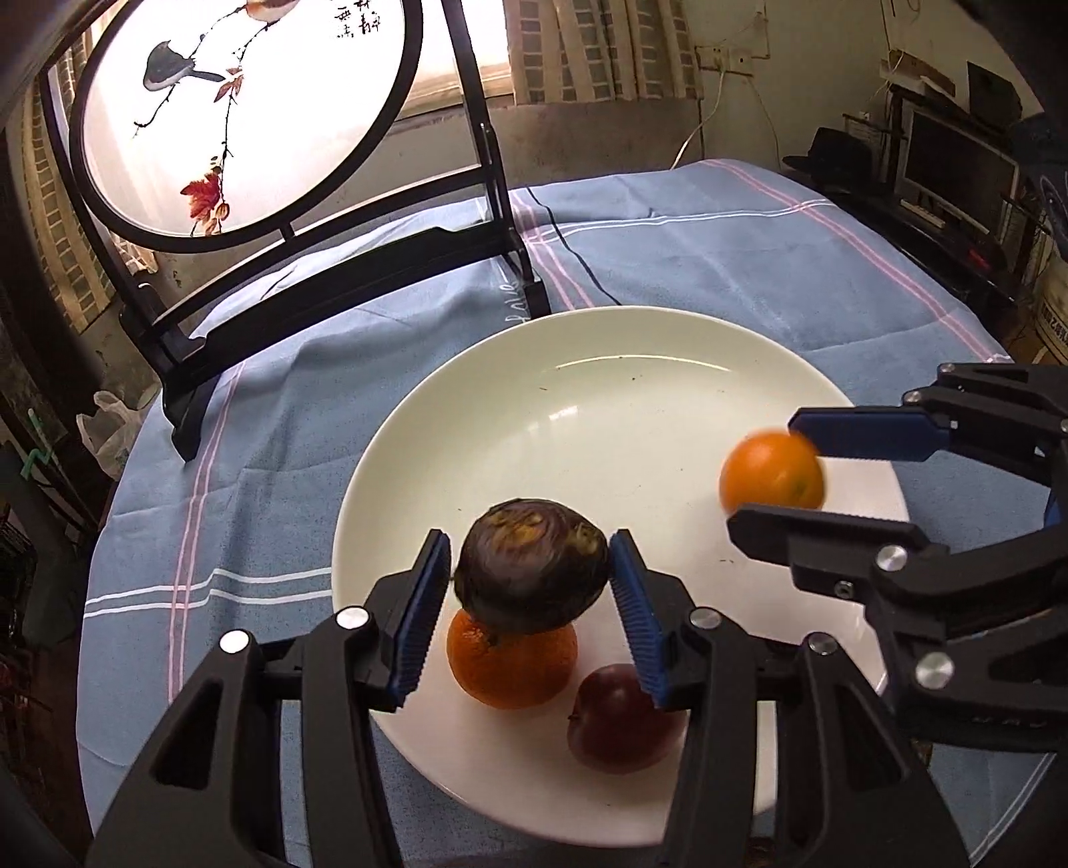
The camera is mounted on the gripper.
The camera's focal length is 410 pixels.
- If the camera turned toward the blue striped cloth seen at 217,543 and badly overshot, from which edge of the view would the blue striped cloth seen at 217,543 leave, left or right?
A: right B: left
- A
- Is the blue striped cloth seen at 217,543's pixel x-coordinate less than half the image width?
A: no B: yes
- B
